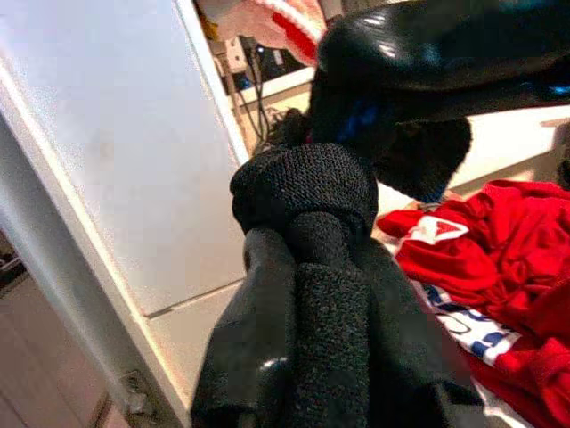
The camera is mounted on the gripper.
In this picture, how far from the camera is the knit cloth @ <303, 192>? Approximately 3.4 in.
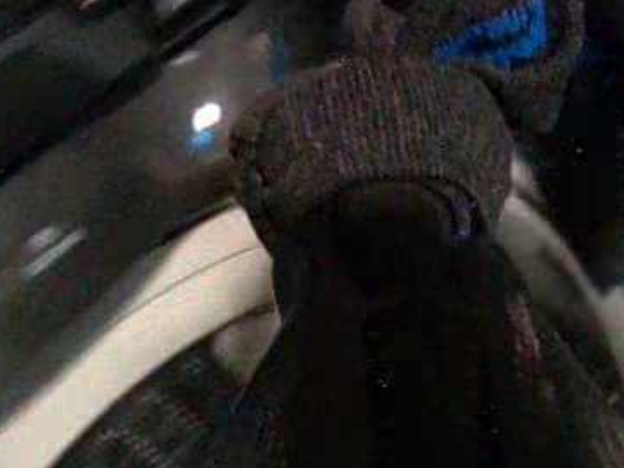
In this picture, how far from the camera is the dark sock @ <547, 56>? Approximately 4.2 in.
